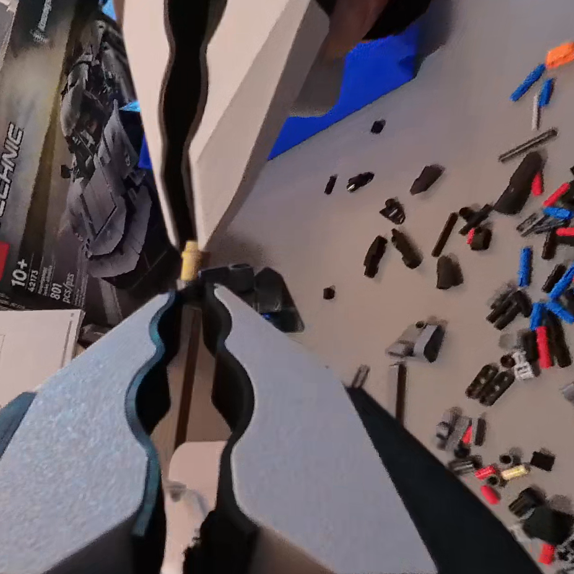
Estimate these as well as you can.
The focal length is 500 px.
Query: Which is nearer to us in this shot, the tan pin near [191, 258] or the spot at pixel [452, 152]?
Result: The tan pin near [191, 258]
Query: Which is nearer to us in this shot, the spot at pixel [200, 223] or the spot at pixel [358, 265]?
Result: The spot at pixel [200, 223]
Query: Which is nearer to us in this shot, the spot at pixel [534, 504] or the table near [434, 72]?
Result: The spot at pixel [534, 504]
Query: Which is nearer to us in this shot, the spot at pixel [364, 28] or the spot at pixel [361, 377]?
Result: The spot at pixel [364, 28]
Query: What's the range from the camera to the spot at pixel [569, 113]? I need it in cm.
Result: 35.2 cm
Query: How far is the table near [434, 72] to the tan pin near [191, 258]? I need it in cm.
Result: 36.0 cm
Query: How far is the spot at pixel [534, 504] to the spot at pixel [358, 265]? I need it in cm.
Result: 21.0 cm
